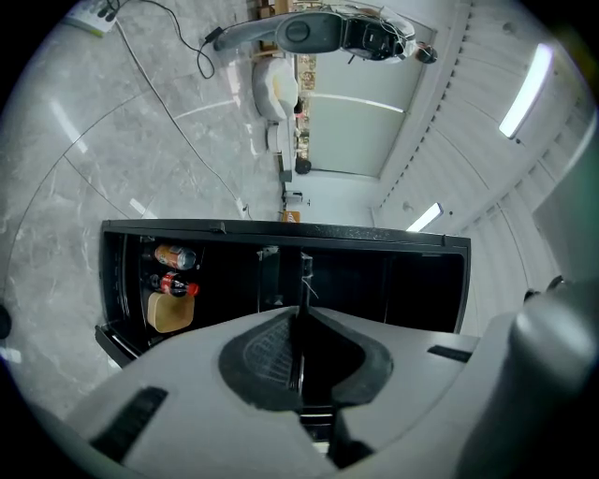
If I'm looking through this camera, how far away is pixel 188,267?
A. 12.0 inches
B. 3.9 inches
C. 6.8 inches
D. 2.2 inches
A

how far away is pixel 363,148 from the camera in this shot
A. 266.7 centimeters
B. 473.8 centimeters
A

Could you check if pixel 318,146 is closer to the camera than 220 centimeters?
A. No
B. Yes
A

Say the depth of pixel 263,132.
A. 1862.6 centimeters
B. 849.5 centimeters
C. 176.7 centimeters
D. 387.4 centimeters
C

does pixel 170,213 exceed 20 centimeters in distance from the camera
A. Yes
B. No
A

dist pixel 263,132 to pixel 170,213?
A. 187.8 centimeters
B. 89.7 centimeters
A

